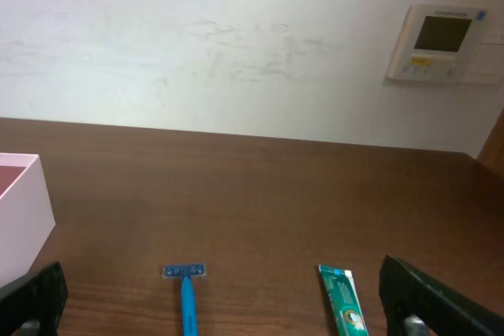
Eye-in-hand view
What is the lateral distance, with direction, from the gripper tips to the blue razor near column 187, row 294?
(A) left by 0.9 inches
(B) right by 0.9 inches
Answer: A
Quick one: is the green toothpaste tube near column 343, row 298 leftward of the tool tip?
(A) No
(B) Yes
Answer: A
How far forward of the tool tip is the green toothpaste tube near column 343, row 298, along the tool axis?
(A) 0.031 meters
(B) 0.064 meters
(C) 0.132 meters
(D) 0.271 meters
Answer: C
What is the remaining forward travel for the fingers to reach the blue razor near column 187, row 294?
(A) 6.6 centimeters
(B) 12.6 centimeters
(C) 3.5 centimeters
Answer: B
